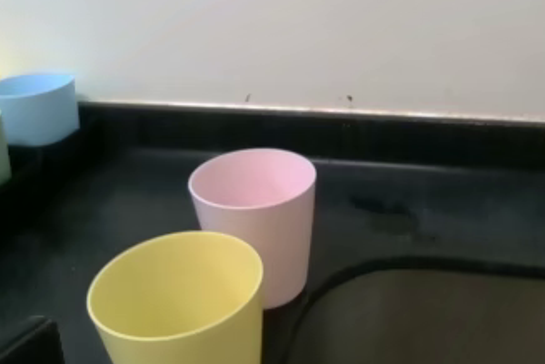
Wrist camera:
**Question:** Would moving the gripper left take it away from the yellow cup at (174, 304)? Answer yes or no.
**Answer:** no

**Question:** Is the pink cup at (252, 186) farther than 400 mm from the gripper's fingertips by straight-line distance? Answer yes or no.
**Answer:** no

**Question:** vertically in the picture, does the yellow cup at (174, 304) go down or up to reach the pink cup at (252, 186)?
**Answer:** up

